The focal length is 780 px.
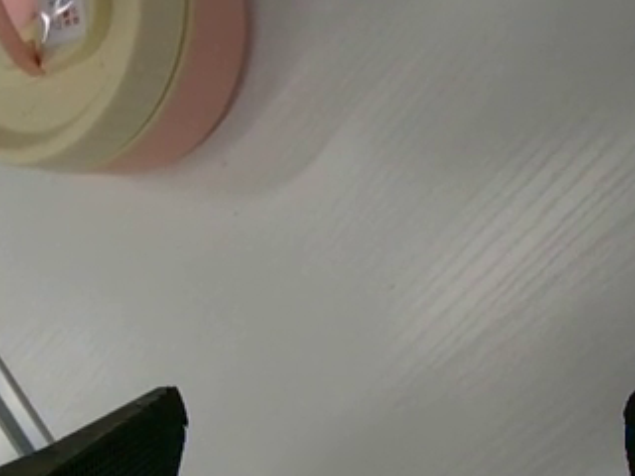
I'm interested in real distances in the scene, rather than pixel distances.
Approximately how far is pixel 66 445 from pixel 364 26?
21.5cm

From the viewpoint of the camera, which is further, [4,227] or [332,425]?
[4,227]

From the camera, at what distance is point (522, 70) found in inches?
10.46

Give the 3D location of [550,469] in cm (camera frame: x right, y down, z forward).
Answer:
(8.1, 8.0, 25.8)

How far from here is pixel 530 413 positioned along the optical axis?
0.262m

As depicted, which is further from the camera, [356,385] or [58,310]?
[58,310]

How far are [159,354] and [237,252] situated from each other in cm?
5.9

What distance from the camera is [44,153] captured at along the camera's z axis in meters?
0.285

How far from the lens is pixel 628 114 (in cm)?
24.8

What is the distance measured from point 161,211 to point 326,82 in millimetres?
92

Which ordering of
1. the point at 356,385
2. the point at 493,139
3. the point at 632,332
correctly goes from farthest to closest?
the point at 356,385, the point at 493,139, the point at 632,332

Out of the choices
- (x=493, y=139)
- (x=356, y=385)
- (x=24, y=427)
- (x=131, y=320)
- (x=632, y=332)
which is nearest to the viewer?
(x=632, y=332)

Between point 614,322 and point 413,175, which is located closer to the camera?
point 614,322

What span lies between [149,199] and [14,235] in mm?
81

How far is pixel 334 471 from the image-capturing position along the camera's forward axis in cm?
30.0

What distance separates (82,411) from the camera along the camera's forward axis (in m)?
0.364

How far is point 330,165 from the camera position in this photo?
0.991ft

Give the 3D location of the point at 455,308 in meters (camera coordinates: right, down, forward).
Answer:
(0.050, 0.025, 0.276)

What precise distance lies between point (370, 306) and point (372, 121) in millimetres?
69

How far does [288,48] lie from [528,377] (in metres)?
0.155

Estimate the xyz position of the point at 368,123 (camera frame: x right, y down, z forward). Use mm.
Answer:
(19, -42, 294)

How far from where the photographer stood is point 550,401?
0.848 feet

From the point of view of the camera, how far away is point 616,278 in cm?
24.8
